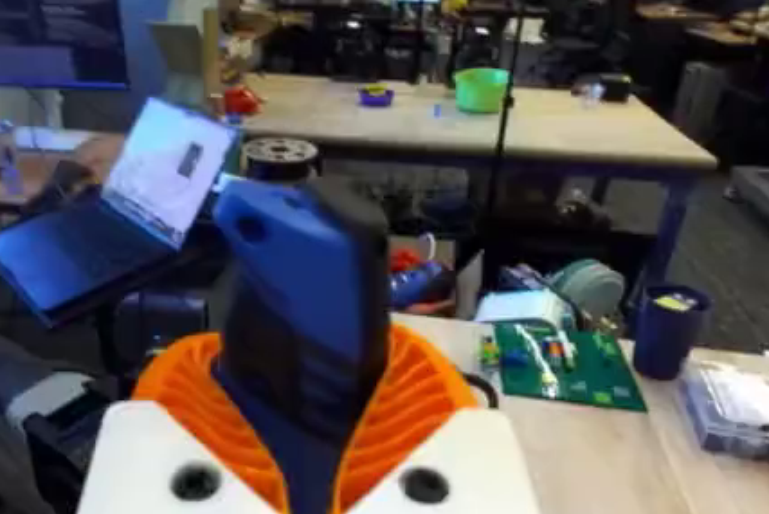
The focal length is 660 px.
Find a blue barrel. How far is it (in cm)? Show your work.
Position in the image: (669, 327)
Endpoints: (655, 377), (681, 285)
Size in pixels = sqrt((681 - 655)^2 + (377 - 285)^2) = 96 px
Physical size ≈ 11.7 cm
Distance from the camera = focal length * physical size / size in pixels = 660 * 11.7 / 96 = 80.4 cm
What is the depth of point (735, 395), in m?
0.730
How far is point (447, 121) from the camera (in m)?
2.294
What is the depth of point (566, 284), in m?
1.119
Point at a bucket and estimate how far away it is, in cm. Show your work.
Position in the image: (481, 82)
Endpoints: (456, 91), (505, 91)
Size in pixels = 505 - 456 = 49 px
Physical size ≈ 16.9 cm
Distance from the camera = focal length * physical size / size in pixels = 660 * 16.9 / 49 = 227.6 cm
